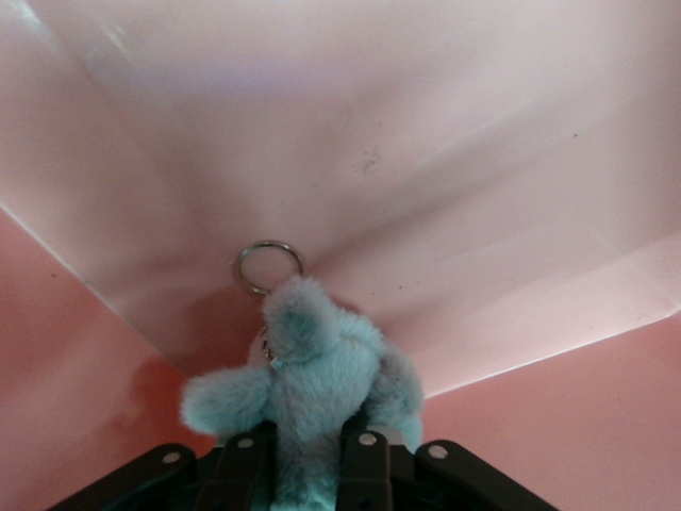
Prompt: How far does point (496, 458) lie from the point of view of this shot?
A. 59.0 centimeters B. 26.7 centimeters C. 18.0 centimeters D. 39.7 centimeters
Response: C

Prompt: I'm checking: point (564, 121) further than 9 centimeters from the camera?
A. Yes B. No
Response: A

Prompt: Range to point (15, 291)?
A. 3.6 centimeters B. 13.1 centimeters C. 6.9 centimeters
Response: B

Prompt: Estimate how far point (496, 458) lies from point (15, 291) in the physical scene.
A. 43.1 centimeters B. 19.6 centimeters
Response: B

